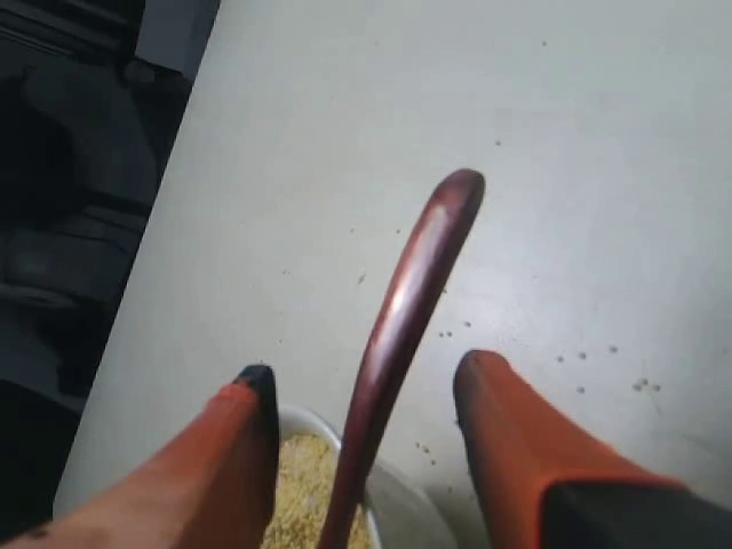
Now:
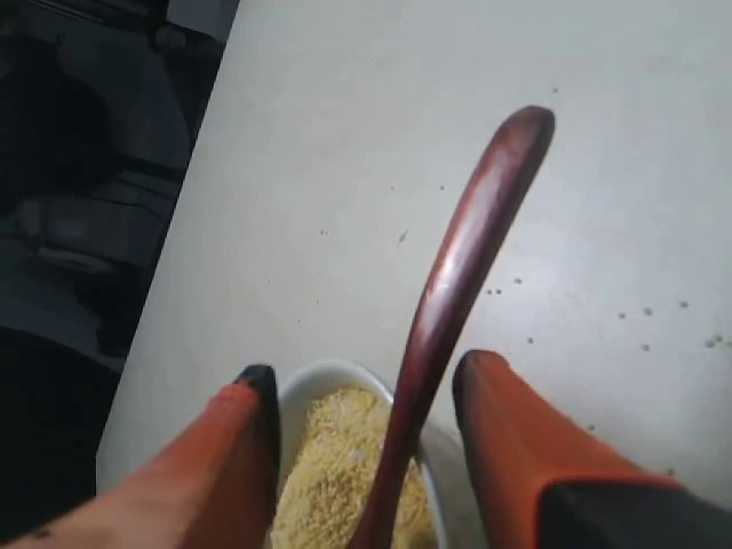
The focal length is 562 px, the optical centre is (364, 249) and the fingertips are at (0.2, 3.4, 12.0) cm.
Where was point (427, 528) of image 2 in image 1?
out of view
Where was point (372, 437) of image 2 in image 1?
[324, 484]
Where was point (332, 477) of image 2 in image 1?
[286, 525]
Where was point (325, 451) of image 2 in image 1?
[280, 498]
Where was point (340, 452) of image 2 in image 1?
[294, 499]
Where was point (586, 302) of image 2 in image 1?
[528, 345]
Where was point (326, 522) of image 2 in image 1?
out of view
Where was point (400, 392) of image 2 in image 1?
[348, 435]
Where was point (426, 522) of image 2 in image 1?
out of view
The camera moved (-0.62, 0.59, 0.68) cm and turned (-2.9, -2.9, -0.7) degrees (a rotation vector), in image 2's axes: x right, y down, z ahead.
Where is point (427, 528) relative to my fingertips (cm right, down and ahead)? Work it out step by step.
Same point in image 1: out of view, so can't triangulate
Estimated depth ≈ 13.6 cm
Right of the camera = (x - centre x) * depth / focal length = (427 - 364) * 13.6 / 562 = 1.5 cm
Down from the camera = (y - centre y) * depth / focal length = (528 - 249) * 13.6 / 562 = 6.8 cm
From the fingertips = (right, down, depth) - fingertips = (1.5, 6.8, 13.6) - (0.2, 3.4, 12.0) = (1.3, 3.4, 1.6) cm
Between the fingers? no
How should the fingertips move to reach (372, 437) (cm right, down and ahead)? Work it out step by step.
Same point in image 1: (324, 484)
Lens distortion: small
Without the rotation = (324, 484) rotated by (2.9, 2.9, 0.7) degrees = (350, 450)
Disparity in x = 350 - 372 = -22 px
Pixels from centre = 350 - 364 = -14 px
Depth = (focal length * move right - pixels from centre * move ahead) / disparity = (562 * (-0.62) - (-14) * 0.68) / (-22) = (-348.44 - (-9.52)) / (-22) = -338.92 / (-22) = 15.4 cm
Right of the camera = (x - centre x) * depth / focal length = (372 - 364) * 15.4 / 562 = 0.2 cm
Down from the camera = (y - centre y) * depth / focal length = (437 - 249) * 15.4 / 562 = 5.2 cm
From the fingertips = (right, down, depth) - fingertips = (0.2, 5.2, 15.4) - (0.2, 3.4, 12.0) = (0.0, 1.8, 3.4) cm
Between the fingers? no
